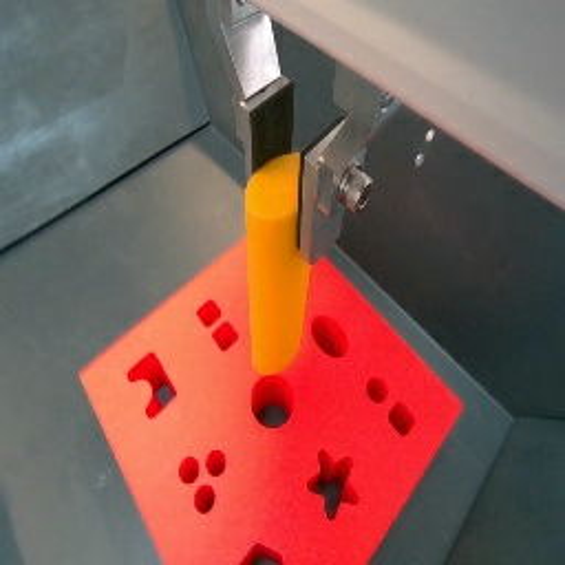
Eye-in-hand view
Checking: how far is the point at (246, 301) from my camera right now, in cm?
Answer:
The range from the camera to the point at (246, 301) is 32.4 centimetres.
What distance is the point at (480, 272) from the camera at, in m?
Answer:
In this image, the depth of the point at (480, 272) is roughly 0.311 metres.
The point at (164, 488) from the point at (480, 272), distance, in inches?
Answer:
distance from the point at (164, 488) to the point at (480, 272) is roughly 11.8 inches
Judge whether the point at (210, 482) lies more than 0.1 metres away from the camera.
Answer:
yep
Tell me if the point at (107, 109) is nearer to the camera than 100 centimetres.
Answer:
yep
